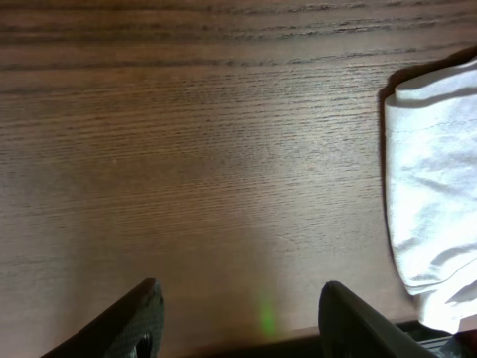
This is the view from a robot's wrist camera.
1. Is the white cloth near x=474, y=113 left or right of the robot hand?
right
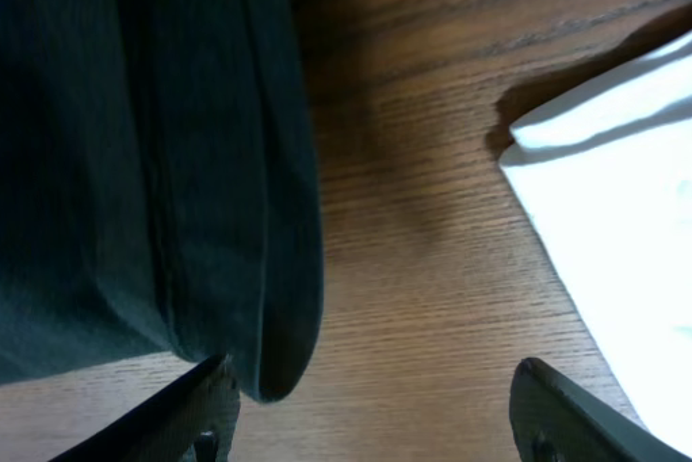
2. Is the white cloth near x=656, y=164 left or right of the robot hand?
right
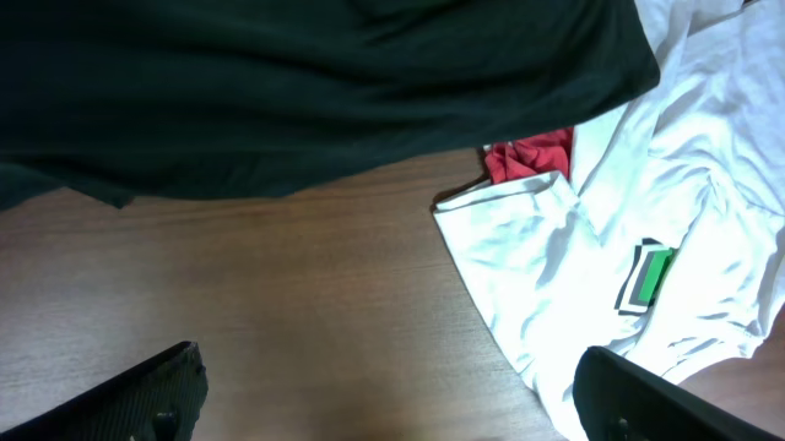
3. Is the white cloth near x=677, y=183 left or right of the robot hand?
right
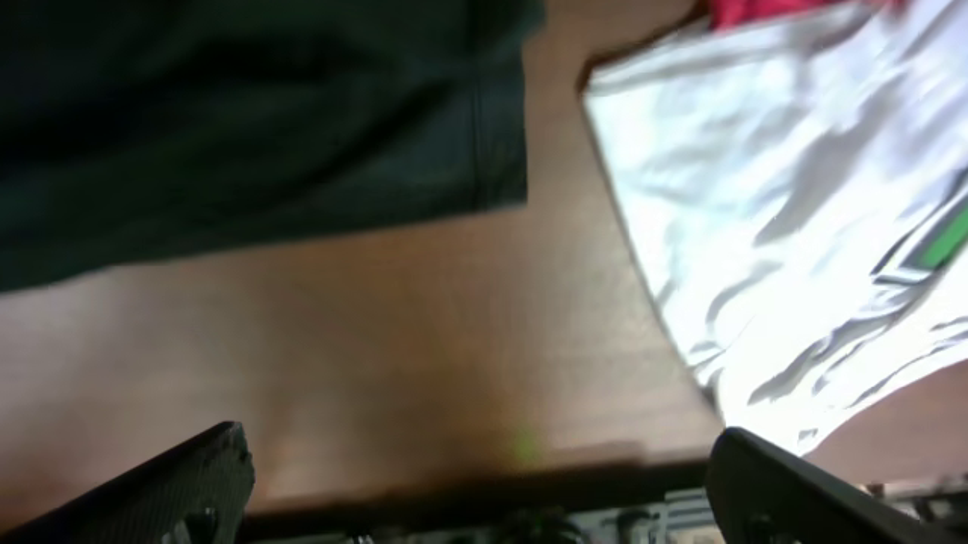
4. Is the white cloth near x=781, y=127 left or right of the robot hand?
right
